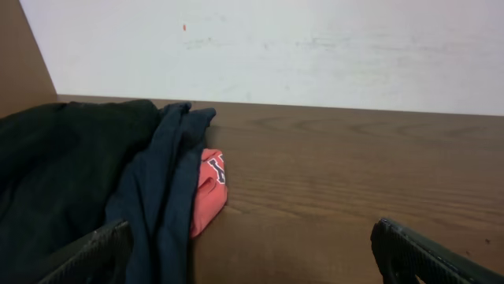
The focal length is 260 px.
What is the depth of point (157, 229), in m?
0.233
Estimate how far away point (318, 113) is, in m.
0.581
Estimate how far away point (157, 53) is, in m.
0.578
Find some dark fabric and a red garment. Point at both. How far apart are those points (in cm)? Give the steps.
Dark fabric: pixel (153, 197), depth ≈ 24.3 cm
Red garment: pixel (210, 198), depth ≈ 30.6 cm
Gap across the image ≈ 4.6 cm
Depth gap = 30.6 - 24.3 = 6.3 cm
Distance = √(gap across the image² + depth gap²) = √(4.6² + 6.3²) = 7.8 cm
